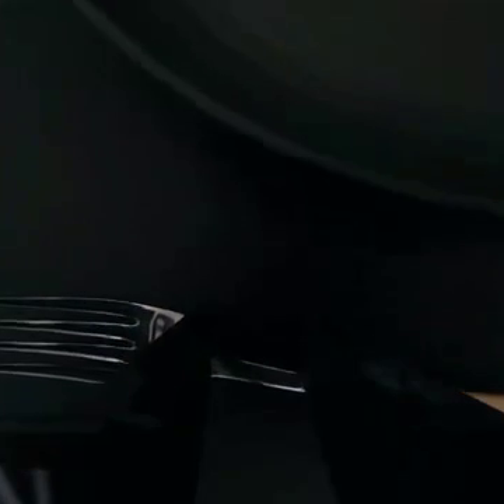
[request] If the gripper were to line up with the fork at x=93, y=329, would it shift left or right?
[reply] Left, that's it.
